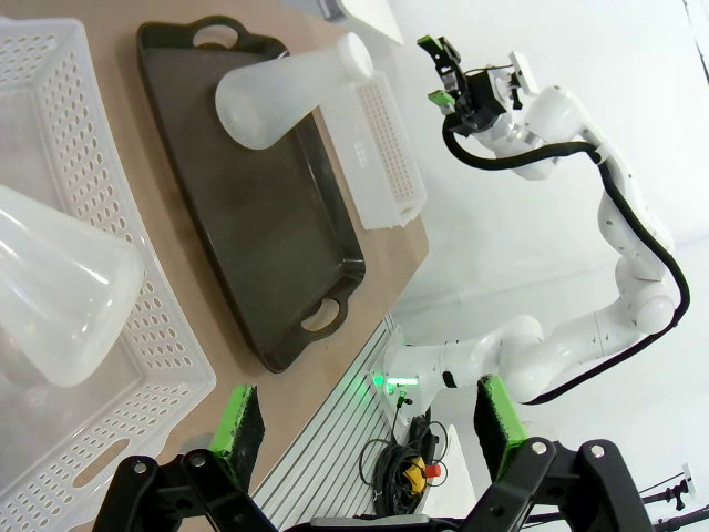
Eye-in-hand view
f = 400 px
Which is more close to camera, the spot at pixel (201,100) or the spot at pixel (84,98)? the spot at pixel (84,98)
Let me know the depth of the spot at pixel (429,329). about 1.935 m
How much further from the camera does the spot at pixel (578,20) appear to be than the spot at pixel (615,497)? about 1.099 m
